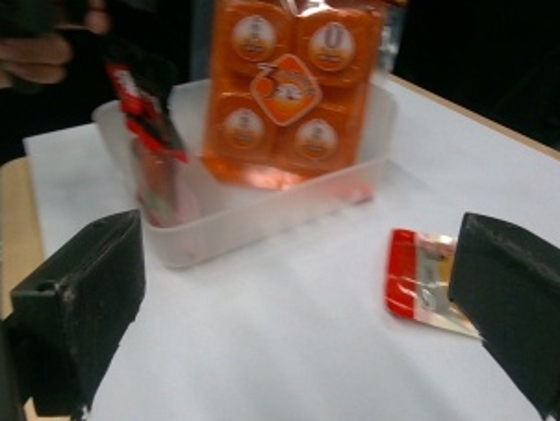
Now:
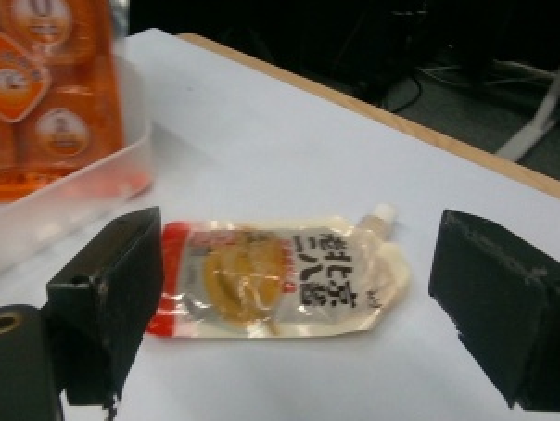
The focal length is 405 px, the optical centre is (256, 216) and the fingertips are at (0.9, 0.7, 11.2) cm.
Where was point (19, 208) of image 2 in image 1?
[284, 195]
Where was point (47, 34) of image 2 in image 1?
[329, 61]
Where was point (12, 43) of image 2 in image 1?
[301, 65]
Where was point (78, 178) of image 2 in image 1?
[329, 180]
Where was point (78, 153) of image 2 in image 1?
[323, 157]
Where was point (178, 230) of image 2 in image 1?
[410, 236]
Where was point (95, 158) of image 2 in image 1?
[339, 165]
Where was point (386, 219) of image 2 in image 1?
out of view
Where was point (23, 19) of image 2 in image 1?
[315, 48]
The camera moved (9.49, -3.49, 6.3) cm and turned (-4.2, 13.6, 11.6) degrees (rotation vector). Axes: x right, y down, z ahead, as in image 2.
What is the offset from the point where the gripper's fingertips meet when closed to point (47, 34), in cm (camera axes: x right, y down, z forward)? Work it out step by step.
In image 1: (329, 61)
Lens distortion: small
Corrected for the turn = (329, 61) rotated by (4.2, -13.6, -11.6) degrees = (197, 25)
Disparity in x = 197 − 47 = 150 px
Pixels from centre = 197 − 256 = -59 px
Depth = (focal length × move right − pixels from centre × move ahead) ÷ disparity = (405 × 9.49 − (-59) × 6.3) ÷ 150 = (3843.45 − (-371.7)) ÷ 150 = 4215.15 ÷ 150 = 28.1 cm
Right of the camera ≈ -14.7 cm
Down from the camera ≈ -12.8 cm
Offset = (right, down, depth) − fingertips = (-14.7, -12.8, 28.1) − (0.9, 0.7, 11.2) = (-15.6, -13.5, 16.9) cm
If I closed now, would that point be between the fingertips? no
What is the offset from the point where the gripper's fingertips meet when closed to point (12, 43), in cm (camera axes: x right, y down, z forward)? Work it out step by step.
In image 1: (301, 65)
Lens distortion: small
Corrected for the turn = (301, 65) rotated by (4.2, -13.6, -11.6) degrees = (169, 32)
Disparity in x = 169 − 12 = 157 px
Pixels from centre = 169 − 256 = -87 px
Depth = (focal length × move right − pixels from centre × move ahead) ÷ disparity = (405 × 9.49 − (-87) × 6.3) ÷ 157 = (3843.45 − (-548.1)) ÷ 157 = 4391.55 ÷ 157 = 28.0 cm
Right of the camera ≈ -17.1 cm
Down from the camera ≈ -12.1 cm
Offset = (right, down, depth) − fingertips = (-17.1, -12.1, 28.0) − (0.9, 0.7, 11.2) = (-18.0, -12.8, 16.8) cm
If I closed now, would that point be between the fingertips? no
